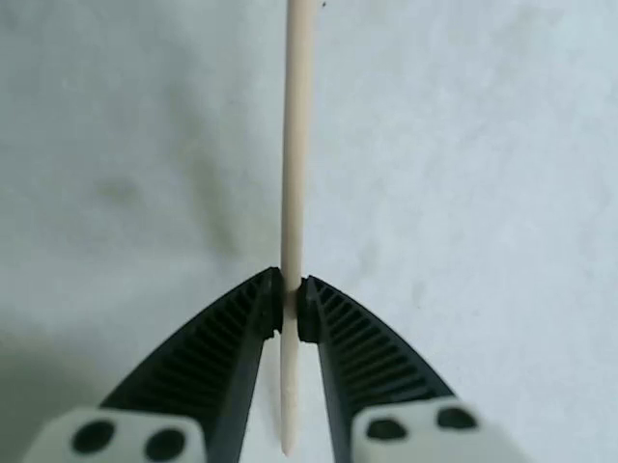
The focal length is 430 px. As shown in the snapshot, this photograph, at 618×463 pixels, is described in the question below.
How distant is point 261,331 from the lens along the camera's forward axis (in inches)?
4.61

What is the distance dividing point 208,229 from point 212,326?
0.169 feet

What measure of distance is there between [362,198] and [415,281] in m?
0.040

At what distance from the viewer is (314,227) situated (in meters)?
0.160

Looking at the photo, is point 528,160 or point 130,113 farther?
point 528,160

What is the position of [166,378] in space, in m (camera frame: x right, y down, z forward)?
(-0.031, 0.030, 0.091)

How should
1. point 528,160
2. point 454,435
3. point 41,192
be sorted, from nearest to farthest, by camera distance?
point 454,435 < point 41,192 < point 528,160

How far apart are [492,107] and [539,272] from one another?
2.82 inches

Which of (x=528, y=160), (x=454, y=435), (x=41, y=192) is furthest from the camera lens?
(x=528, y=160)

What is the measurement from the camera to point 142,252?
0.147 meters

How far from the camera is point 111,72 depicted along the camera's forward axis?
0.445ft

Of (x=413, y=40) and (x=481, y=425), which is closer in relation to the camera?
(x=481, y=425)

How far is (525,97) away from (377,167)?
0.063 m

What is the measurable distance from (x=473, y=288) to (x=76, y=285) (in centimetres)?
14.8

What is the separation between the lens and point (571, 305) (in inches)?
7.45

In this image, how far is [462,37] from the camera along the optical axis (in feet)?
0.513

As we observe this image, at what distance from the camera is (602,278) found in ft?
0.618

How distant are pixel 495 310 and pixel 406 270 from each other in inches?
1.77

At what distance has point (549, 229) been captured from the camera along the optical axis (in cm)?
17.9

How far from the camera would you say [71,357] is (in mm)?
150

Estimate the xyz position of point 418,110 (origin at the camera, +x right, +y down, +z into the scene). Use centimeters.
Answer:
(3.7, -4.4, 15.9)

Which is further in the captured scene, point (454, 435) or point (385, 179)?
point (385, 179)

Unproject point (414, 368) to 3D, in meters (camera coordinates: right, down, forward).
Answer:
(0.021, 0.030, 0.094)
